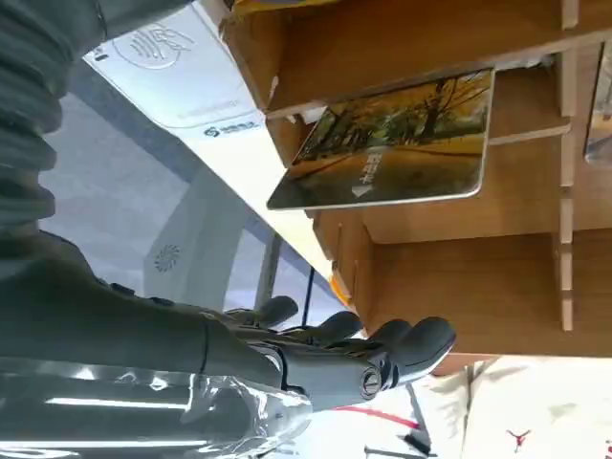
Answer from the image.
Prompt: Check if the surface at <295, 29> is closer to camera than the surface at <528, 32>. Yes or no?
Response: no

Prompt: Please give distance of the surface at <341, 64> from the surface at <316, 33>.
Response: 2.1cm

Prompt: What's the camera depth reading for the surface at <286, 103>?
Response: 14.2cm

